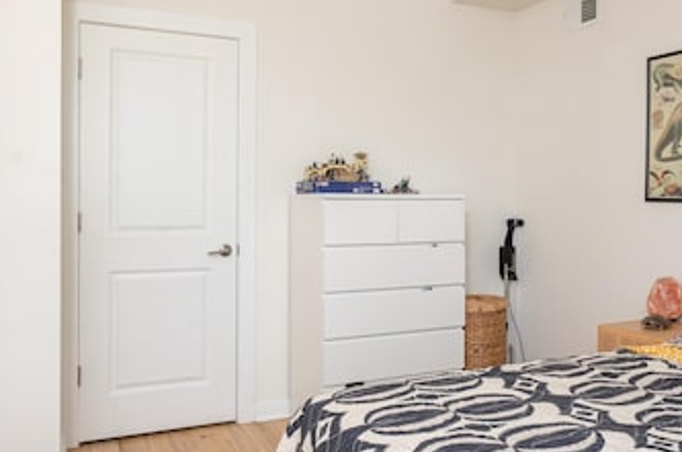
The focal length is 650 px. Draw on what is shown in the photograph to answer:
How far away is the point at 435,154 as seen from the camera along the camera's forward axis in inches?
156

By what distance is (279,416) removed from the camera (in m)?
3.58

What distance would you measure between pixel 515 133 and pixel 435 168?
62 centimetres

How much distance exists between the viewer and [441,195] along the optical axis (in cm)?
362

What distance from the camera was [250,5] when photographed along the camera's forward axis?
347 cm

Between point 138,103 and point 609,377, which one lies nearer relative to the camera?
point 609,377

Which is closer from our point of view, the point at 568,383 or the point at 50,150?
the point at 568,383

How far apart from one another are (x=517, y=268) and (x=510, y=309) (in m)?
0.27

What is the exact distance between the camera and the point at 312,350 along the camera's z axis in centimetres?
335

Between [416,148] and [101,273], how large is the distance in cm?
190

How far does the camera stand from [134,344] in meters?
3.30

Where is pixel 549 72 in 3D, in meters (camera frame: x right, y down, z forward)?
(1.27, -0.93, 3.84)

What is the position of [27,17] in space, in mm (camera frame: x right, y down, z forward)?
(-1137, -762, 2378)

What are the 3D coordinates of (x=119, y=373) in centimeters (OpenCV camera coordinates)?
(-109, 73, 328)

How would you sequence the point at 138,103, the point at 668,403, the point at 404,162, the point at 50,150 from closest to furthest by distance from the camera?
the point at 668,403 → the point at 50,150 → the point at 138,103 → the point at 404,162

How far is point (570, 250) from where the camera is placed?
371 centimetres

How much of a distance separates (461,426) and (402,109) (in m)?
2.63

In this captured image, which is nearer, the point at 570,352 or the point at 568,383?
the point at 568,383

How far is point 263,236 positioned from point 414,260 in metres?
0.83

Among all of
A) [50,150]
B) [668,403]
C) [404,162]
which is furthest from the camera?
[404,162]

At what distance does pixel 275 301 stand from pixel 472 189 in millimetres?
1442

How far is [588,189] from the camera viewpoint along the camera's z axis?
357 centimetres

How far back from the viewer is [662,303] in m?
2.89
